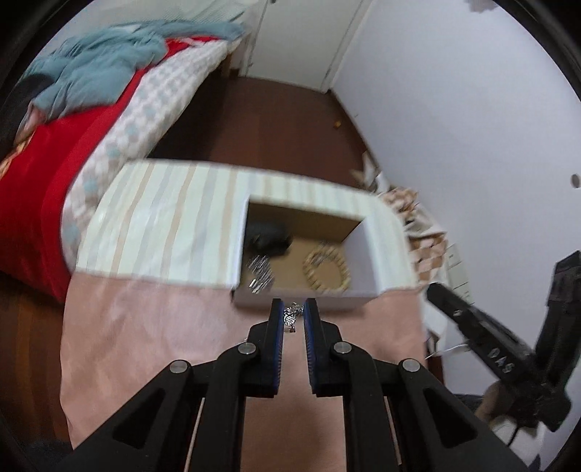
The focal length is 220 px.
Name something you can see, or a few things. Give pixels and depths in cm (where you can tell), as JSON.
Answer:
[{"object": "pink cloth", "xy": [145, 345], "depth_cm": 20.2}, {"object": "open white cardboard box", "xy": [296, 271], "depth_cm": 31.4}, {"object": "silver chain", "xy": [291, 316]}, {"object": "beaded bracelet", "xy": [327, 267]}]

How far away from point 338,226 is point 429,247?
24.03 inches

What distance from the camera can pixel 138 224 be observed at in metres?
0.269

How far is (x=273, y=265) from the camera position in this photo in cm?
30.8

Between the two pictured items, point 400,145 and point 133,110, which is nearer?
point 133,110

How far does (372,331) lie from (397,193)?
0.637 metres

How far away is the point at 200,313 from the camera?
246 mm

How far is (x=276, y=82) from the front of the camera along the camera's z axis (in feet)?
5.655

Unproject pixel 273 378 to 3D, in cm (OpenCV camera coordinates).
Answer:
(-0.6, 4.1, 6.1)

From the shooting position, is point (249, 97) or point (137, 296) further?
point (249, 97)

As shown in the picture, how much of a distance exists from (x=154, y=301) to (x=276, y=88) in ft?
6.763

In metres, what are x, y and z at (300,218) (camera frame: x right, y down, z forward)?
(0.011, -0.038, 0.305)

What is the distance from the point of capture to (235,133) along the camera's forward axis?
112.0cm

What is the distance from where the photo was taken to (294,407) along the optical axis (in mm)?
219

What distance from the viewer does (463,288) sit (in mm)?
666

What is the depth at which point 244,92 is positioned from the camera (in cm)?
143.7

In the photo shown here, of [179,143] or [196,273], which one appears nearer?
[196,273]

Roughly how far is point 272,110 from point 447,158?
1.181 metres
